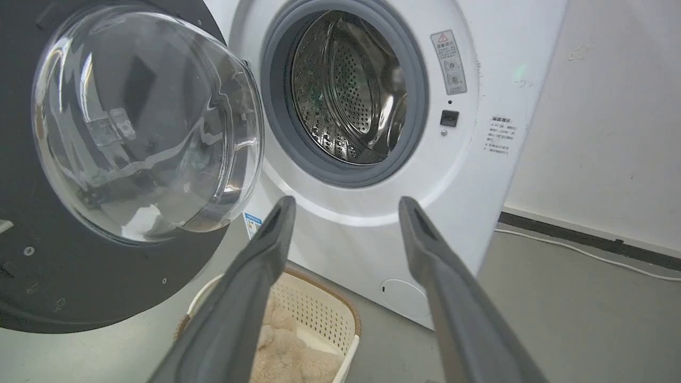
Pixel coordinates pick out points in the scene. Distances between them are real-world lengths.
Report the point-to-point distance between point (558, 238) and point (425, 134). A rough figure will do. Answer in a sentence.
The distance is about 77 cm.
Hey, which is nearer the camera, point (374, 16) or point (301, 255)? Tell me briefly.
Closer: point (374, 16)
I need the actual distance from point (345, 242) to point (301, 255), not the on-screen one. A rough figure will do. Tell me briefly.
About 17 cm apart.
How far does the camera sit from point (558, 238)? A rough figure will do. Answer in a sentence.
The depth is 83 cm.
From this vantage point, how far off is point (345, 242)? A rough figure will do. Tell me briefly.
Looks like 58 cm.
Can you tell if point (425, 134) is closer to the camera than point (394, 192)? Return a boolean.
true
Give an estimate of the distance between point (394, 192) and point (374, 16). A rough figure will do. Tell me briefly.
About 28 cm.
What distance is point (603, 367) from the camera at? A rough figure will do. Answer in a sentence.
It's roughly 50 cm from the lens.
